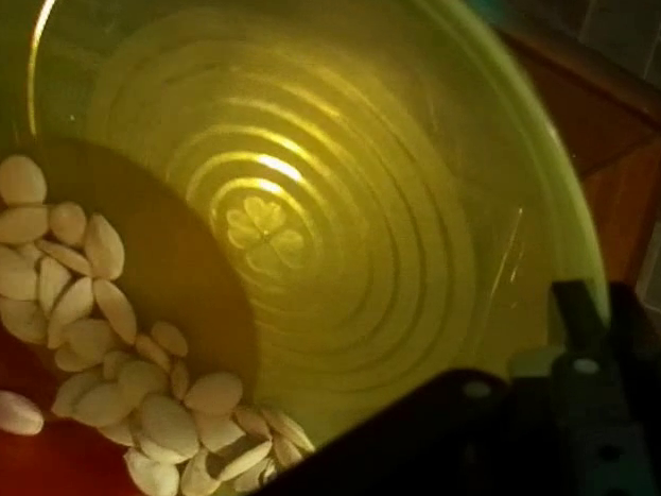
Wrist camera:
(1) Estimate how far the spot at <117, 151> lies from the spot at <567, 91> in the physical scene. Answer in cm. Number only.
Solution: 22.9
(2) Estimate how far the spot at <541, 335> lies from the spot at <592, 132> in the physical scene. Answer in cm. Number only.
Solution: 22.5
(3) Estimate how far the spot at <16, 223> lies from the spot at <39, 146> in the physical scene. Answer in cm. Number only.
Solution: 2.3
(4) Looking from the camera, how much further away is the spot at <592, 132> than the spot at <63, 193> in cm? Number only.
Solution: 14.2
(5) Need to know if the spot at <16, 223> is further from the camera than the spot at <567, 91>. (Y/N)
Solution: N.
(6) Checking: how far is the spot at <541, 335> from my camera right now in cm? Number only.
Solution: 18.2
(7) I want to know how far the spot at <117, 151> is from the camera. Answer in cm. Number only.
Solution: 22.7
